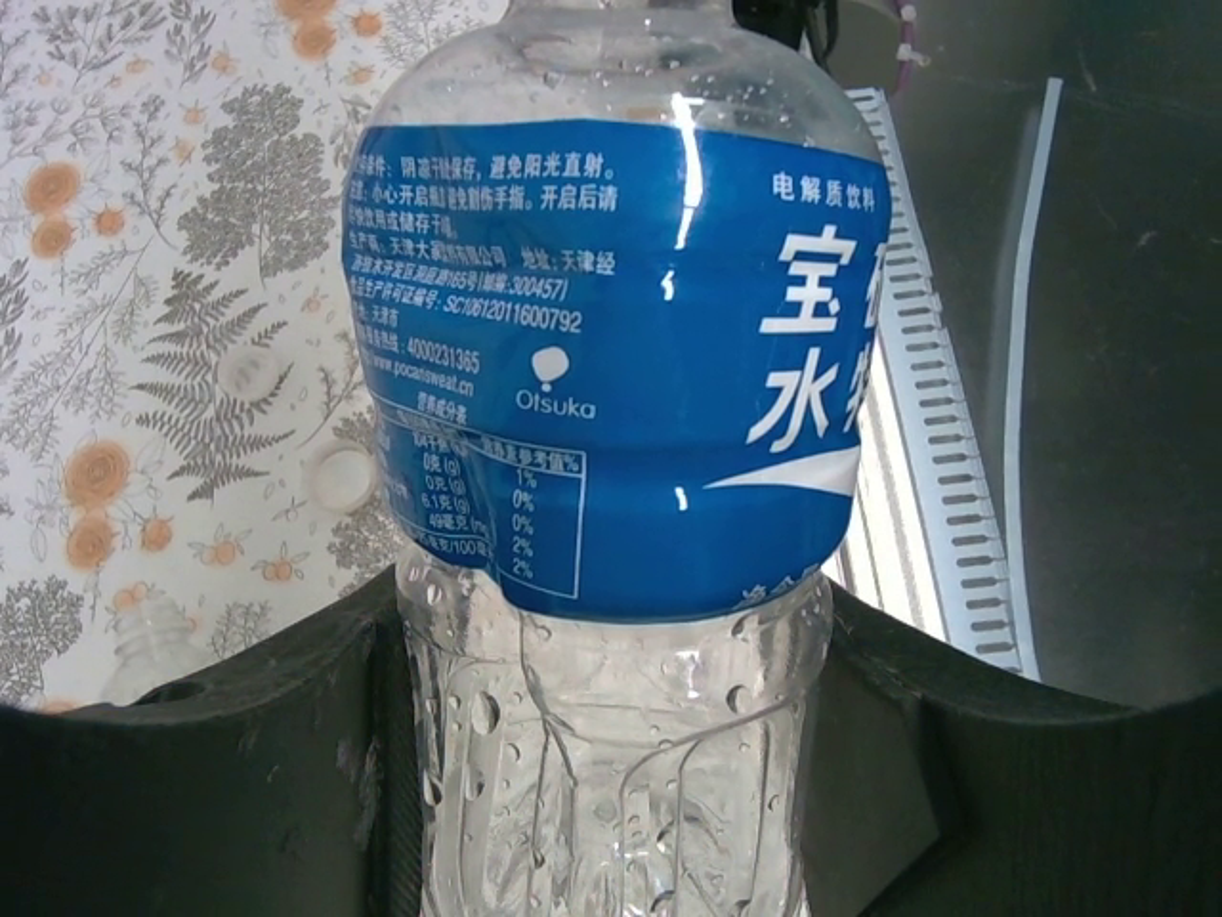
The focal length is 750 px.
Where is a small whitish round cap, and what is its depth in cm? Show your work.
Location: (340, 478)
Endpoints: (340, 440), (340, 512)
Size in the image = 512 − 440 = 72 px
Actual size ≈ 4.2 cm
Distance from the camera = focal length × actual size / size in the image = 750 × 4.2 / 72 = 43.8 cm
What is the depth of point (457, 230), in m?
0.068
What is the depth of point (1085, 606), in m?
0.375
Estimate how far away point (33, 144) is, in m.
0.513
